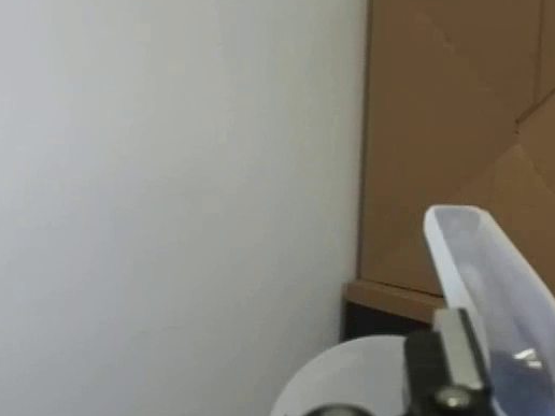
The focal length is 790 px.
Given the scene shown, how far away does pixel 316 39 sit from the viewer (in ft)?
3.79

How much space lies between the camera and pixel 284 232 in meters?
1.16

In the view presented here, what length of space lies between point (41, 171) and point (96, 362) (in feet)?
0.76

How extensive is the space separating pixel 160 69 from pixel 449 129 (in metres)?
0.48

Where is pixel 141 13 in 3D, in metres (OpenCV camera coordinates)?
(-0.147, -0.214, 0.919)

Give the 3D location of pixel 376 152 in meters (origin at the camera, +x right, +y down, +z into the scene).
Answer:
(0.166, -0.092, 1.303)

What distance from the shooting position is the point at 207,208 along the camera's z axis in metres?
1.03

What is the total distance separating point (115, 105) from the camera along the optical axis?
90.9cm

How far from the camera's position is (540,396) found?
0.16 metres

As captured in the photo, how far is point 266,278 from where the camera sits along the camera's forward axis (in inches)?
44.79

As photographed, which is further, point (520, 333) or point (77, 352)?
point (77, 352)

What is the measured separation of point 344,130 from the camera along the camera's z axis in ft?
4.05

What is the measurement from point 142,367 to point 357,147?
1.663 feet

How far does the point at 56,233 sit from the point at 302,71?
442 millimetres

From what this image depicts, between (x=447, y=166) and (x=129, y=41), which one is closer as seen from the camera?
(x=129, y=41)

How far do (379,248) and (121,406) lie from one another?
0.54 meters

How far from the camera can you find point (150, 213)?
961 mm

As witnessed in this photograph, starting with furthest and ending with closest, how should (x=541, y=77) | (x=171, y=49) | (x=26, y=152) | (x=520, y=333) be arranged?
(x=541, y=77)
(x=171, y=49)
(x=26, y=152)
(x=520, y=333)

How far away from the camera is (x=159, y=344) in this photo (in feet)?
3.27

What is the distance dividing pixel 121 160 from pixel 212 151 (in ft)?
0.47

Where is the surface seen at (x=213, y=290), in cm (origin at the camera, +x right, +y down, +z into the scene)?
(-8.3, 11.1, 106.0)

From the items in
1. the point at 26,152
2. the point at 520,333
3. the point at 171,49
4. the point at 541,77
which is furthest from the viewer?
the point at 541,77

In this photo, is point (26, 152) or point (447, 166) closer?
point (26, 152)
